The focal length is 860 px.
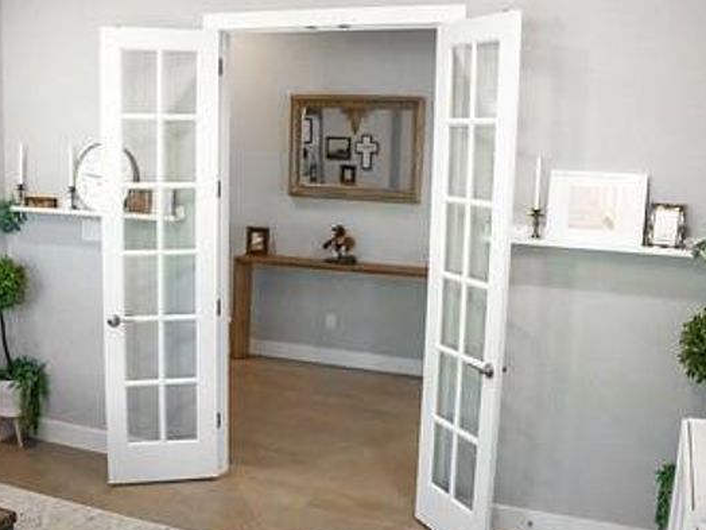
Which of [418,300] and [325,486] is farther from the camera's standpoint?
[418,300]

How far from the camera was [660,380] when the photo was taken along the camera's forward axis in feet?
12.5

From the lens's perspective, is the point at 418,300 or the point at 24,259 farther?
the point at 418,300

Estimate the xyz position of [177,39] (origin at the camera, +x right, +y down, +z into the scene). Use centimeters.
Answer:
(-87, -111, 430)

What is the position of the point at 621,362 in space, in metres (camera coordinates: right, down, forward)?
(1.18, 0.43, 3.86)

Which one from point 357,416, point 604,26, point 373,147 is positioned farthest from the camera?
point 373,147

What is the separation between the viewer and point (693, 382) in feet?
12.4

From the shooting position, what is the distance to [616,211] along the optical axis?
3758 mm

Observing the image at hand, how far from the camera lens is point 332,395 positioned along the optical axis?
635 cm

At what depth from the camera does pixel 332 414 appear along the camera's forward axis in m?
5.88

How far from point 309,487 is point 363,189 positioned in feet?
9.87

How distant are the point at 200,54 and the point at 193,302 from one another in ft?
4.14

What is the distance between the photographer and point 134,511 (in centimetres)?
412

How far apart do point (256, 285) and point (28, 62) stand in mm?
3066

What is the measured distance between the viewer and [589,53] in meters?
3.78

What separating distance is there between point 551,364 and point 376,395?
2578 millimetres

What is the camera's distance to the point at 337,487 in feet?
15.0

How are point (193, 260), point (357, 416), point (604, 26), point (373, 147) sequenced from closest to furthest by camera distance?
point (604, 26) < point (193, 260) < point (357, 416) < point (373, 147)

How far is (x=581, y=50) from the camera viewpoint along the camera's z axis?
12.4 ft

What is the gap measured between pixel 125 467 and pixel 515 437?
2.01m

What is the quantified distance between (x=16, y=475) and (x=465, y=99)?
9.86 feet

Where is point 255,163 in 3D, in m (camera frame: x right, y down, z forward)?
(-0.83, -0.85, 7.29)

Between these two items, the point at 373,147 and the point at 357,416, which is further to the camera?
the point at 373,147
